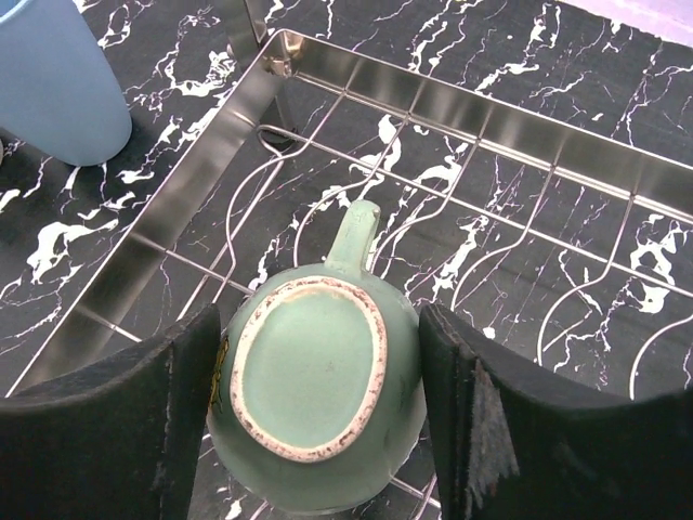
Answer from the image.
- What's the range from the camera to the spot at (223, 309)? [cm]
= 24
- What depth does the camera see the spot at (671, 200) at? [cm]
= 19
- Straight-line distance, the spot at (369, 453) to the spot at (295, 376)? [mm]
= 28
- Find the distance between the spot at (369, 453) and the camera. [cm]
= 11
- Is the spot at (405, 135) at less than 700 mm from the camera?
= yes
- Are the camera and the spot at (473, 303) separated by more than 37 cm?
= no
